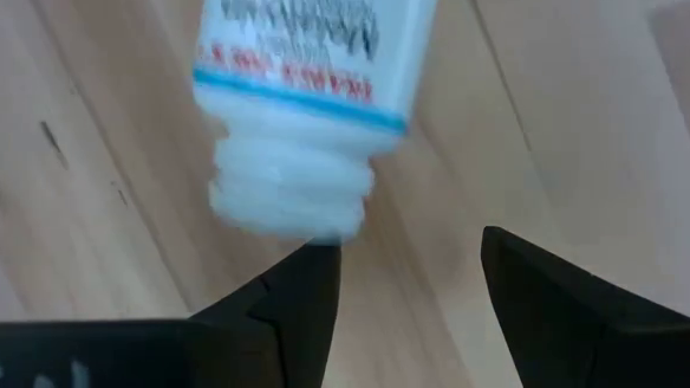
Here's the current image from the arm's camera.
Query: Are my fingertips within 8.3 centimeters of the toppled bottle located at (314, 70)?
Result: Yep
